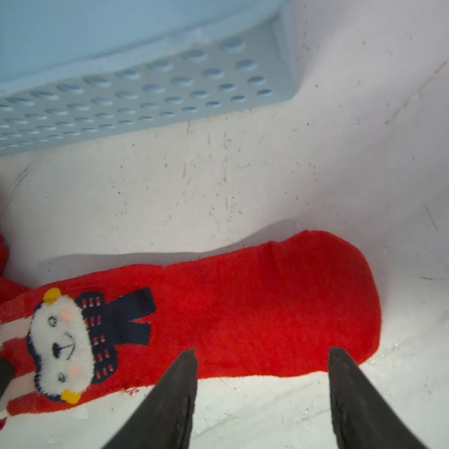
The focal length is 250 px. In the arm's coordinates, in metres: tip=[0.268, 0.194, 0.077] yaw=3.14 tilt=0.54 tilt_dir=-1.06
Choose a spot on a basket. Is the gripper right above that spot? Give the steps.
Basket: at (14, 63)
Going straight down, the gripper lands at: (287, 313)
Offset right in the image ≈ -0.227 m
Offset up in the image ≈ 0.169 m
Image right, in the arm's axes = (cos(yaw), sin(yaw)) = (cos(3.14), sin(3.14)) = (-1.000, 0.002)
Image up, in the arm's axes = (-sin(yaw), cos(yaw)) = (-0.002, -1.000)
Move = offset right × image right + offset up × image up = -0.227 × (-1.000, 0.002) + 0.169 × (-0.002, -1.000) = (0.227, -0.169) m
Target = tip + move = (0.268, 0.194) + (0.227, -0.169) = (0.495, 0.025) m
Length of the move = √(0.227² + (-0.169)²) = 0.283 m
Lined up (within 0.02 m)? 0.283 ≥ 0.02, so no
